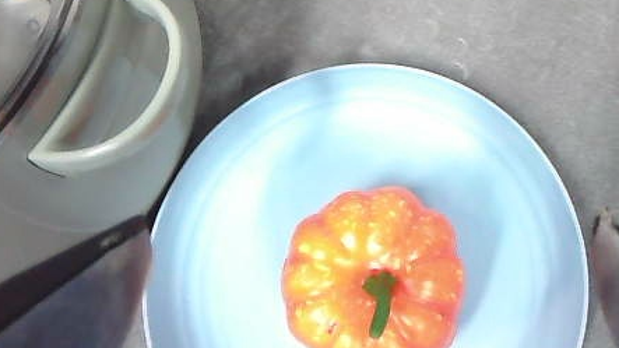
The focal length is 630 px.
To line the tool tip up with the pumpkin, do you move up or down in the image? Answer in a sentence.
Camera frame says down.

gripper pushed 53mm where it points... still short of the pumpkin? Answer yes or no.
yes

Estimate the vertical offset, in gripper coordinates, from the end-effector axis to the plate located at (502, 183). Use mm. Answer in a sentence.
Move the gripper 75mm down.

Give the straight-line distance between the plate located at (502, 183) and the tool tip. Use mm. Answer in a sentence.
The plate is 191mm away.

